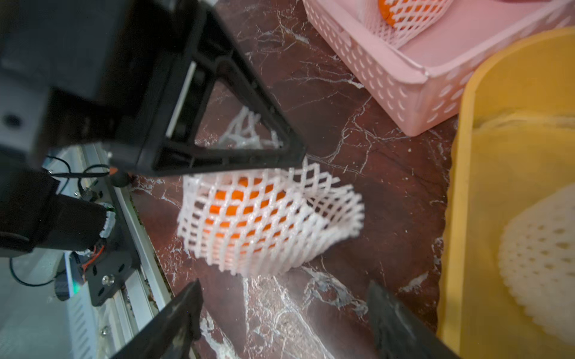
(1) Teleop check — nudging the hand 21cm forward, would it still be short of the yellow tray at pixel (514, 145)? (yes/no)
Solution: no
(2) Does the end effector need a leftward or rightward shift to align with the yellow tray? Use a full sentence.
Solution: With respect to the fingers, the yellow tray is located on the right.
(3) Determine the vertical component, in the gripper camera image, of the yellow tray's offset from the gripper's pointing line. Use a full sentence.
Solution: In the gripper's frame, the yellow tray sits relative to its pointing line, up or down, at 4.0cm up.
